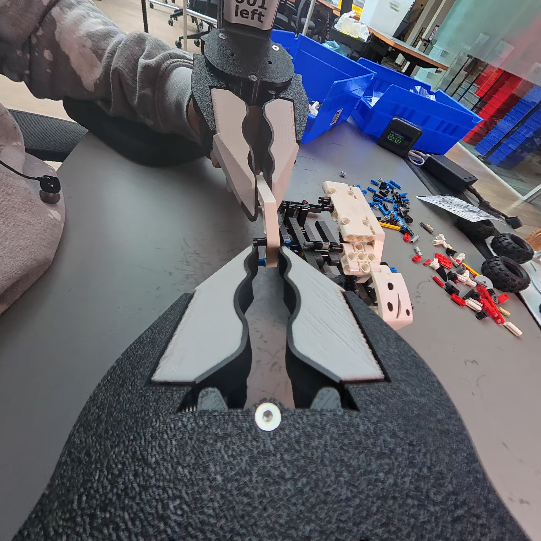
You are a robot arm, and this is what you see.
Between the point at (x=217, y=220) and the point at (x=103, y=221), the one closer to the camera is the point at (x=103, y=221).
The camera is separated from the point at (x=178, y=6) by 132.2 inches.
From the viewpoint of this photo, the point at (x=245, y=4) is 6.6 inches away.
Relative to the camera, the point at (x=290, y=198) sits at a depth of 12.3 inches.
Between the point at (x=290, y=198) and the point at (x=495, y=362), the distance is 11.7 inches.
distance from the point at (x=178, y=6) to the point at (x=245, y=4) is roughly 199.8 inches
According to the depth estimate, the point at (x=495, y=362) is 9.4 inches from the camera.
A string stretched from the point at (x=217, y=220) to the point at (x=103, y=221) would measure 4.1 inches.
